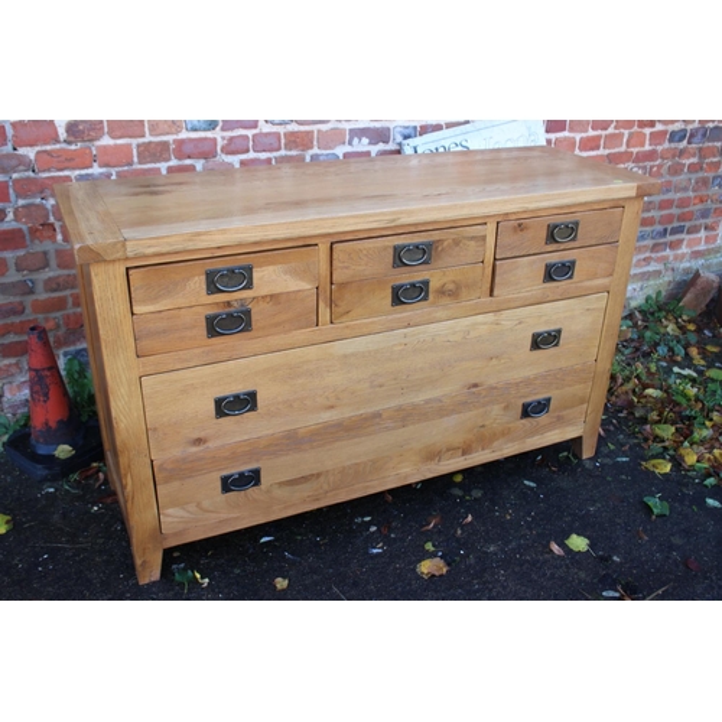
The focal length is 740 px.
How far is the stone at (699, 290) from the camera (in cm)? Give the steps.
Edge pixels: (710, 273), (688, 313)
Physical span ≈ 27.6 cm
Span in pixels = sqrt((710 - 688)^2 + (313 - 273)^2) = 46 px
Depth = focal length * physical span / span in pixels = 740 * 27.6 / 46 = 444.0 cm
